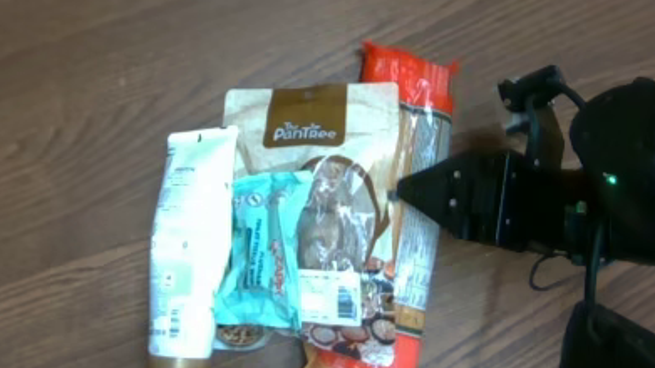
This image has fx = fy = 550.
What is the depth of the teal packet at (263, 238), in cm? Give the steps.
True span ≈ 12.1 cm
Endpoints: (257, 324), (269, 174)
Span in pixels = √((269 − 257)² + (324 − 174)²) = 150 px
Distance = focal length × true span ÷ span in pixels = 550 × 12.1 ÷ 150 = 44.4 cm
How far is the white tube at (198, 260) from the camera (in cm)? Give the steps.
True span ≈ 6.1 cm
Endpoints: (151, 257), (227, 262)
Span in pixels = √((227 − 151)² + (262 − 257)²) = 76 px
Distance = focal length × true span ÷ span in pixels = 550 × 6.1 ÷ 76 = 44.1 cm
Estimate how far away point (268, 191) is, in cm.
45.5
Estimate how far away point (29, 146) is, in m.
0.504
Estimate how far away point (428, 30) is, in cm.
53.5
